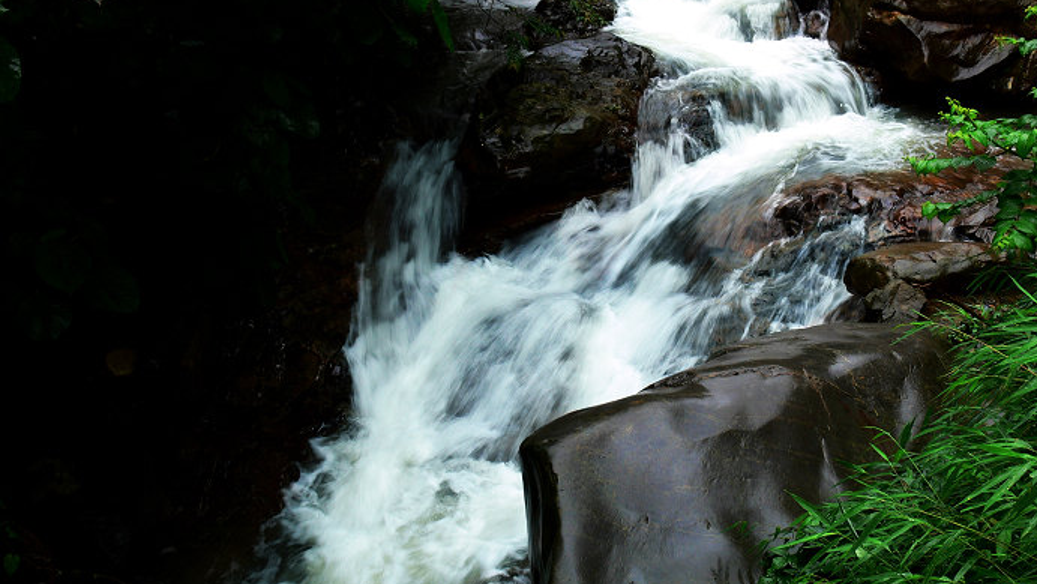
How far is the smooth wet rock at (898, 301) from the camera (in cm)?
370.9
